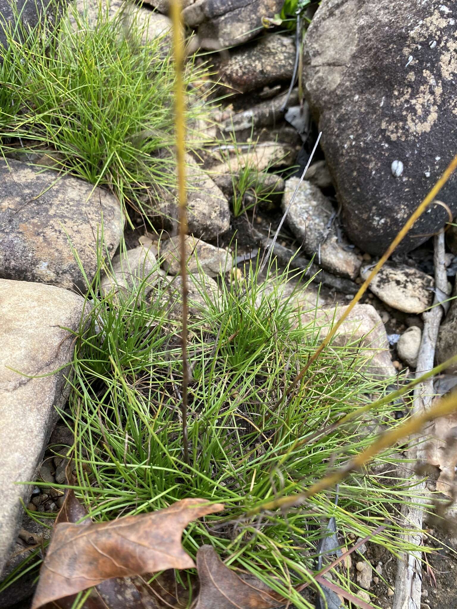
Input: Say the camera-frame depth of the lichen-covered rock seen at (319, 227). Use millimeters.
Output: About 600 mm.
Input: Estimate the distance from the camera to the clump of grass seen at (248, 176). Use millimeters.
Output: About 612 mm.
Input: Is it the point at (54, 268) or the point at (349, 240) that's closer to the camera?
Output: The point at (54, 268).
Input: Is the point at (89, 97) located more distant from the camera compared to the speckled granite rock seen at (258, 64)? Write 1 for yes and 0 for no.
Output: 0
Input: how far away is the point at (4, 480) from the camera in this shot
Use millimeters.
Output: About 343 mm.
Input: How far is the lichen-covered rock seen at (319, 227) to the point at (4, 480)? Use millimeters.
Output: About 400 mm.
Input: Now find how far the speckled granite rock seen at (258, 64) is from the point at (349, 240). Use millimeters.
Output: About 251 mm.
